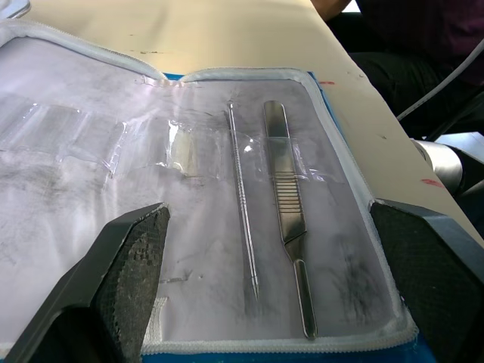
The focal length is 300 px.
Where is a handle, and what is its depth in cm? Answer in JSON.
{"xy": [310, 327], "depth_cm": 8.0}
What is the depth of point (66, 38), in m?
0.18
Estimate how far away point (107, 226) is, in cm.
7.6
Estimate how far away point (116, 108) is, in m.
0.15
